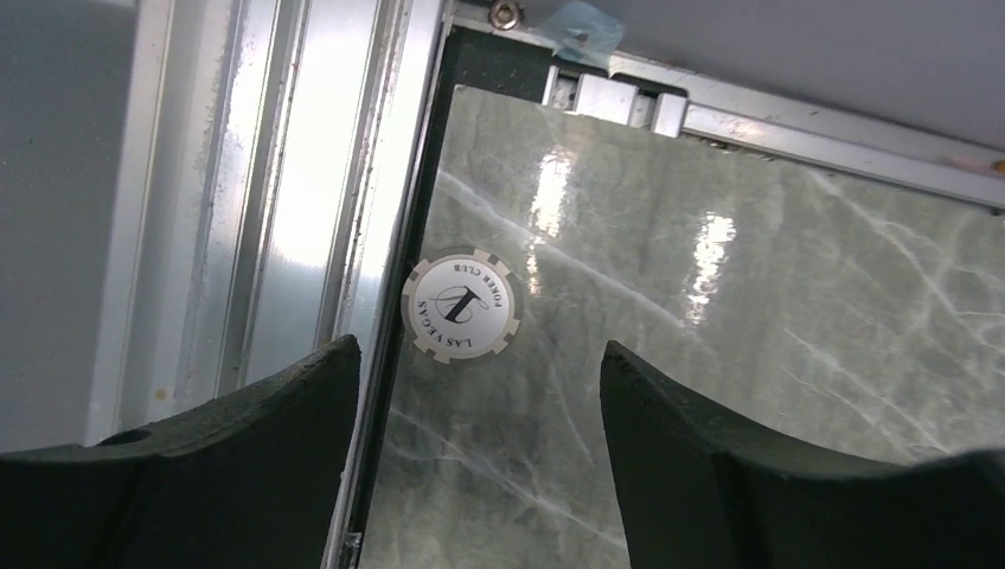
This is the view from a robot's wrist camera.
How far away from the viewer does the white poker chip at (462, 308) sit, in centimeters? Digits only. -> 17.3
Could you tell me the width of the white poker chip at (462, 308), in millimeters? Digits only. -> 38
